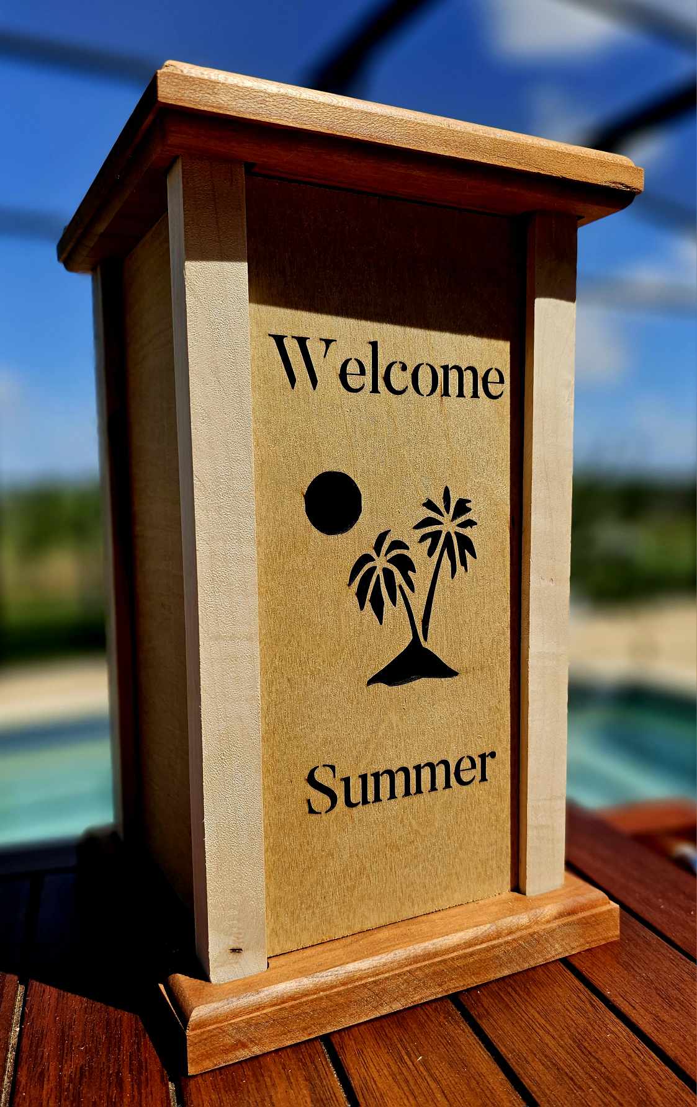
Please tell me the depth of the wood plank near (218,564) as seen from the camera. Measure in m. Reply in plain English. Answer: I'd estimate 0.303 meters.
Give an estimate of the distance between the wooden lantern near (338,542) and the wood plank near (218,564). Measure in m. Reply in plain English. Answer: 0.044 meters
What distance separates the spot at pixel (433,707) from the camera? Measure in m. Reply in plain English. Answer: The spot at pixel (433,707) sits about 0.348 meters away.
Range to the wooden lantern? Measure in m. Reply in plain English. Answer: Roughly 0.327 meters from the viewpoint.
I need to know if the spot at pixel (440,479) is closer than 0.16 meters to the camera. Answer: No
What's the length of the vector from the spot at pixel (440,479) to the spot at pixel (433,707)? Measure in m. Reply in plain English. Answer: I'd say 0.080 meters.
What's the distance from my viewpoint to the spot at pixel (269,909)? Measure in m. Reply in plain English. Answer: Estimated at 0.324 meters.
